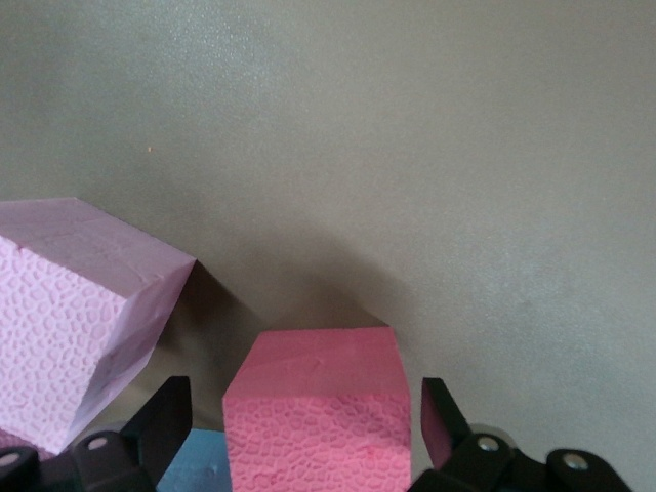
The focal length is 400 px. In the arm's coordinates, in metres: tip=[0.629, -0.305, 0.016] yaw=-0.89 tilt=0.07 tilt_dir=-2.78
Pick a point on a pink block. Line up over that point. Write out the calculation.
Pink block: pixel (318, 399)
Spot straight below the gripper: (306, 400)
Gap right in the picture ≈ 0.008 m
Gap up in the picture ≈ 0.022 m
Picture right, in the arm's axes = (cos(yaw), sin(yaw)) = (cos(-0.89), sin(-0.89)) = (0.629, -0.777)
Picture up, in the arm's axes = (-sin(yaw), cos(yaw)) = (0.777, 0.629)
Move = gap right * picture right + gap up * picture up = 0.008 * (0.629, -0.777) + 0.022 * (0.777, 0.629) = (0.022, 0.008) m
Target = tip + move = (0.629, -0.305) + (0.022, 0.008) = (0.651, -0.297) m
Length of the move = sqrt(0.022^2 + 0.008^2) = 0.023 m
Lined up already (within 0.02 m)? 0.023 >= 0.02, so no
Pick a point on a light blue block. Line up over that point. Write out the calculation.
Light blue block: pixel (199, 468)
Spot straight below the gripper: (306, 400)
Gap right in the picture ≈ -0.047 m
Gap up in the picture ≈ -0.031 m
Picture right, in the arm's axes = (cos(yaw), sin(yaw)) = (cos(-0.89), sin(-0.89)) = (0.629, -0.777)
Picture up, in the arm's axes = (-sin(yaw), cos(yaw)) = (0.777, 0.629)
Move = gap right * picture right + gap up * picture up = -0.047 * (0.629, -0.777) + (-0.031) * (0.777, 0.629) = (-0.054, 0.017) m
Target = tip + move = (0.629, -0.305) + (-0.054, 0.017) = (0.575, -0.288) m
Length of the move = sqrt((-0.054)^2 + 0.017^2) = 0.057 m
Lined up already (within 0.02 m)? 0.057 >= 0.02, so no
